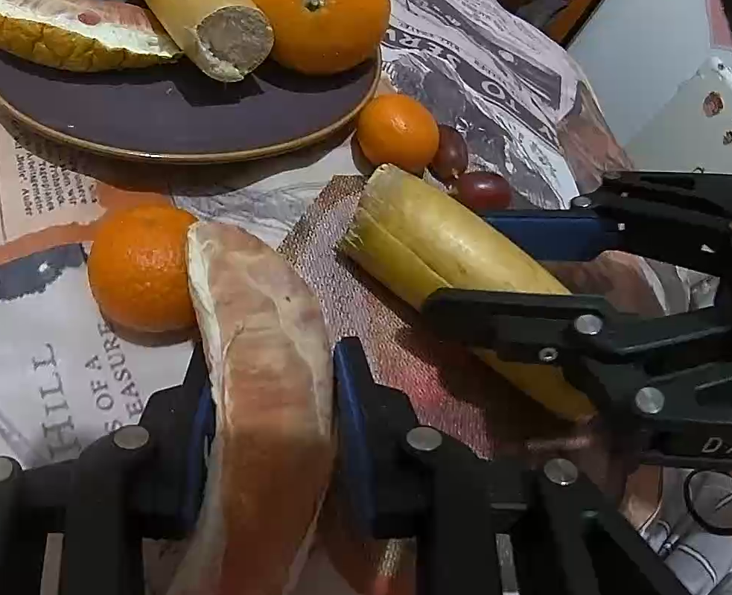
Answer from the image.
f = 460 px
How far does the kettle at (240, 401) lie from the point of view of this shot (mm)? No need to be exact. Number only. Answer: Not visible.
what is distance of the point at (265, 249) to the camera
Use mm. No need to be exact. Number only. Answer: 114
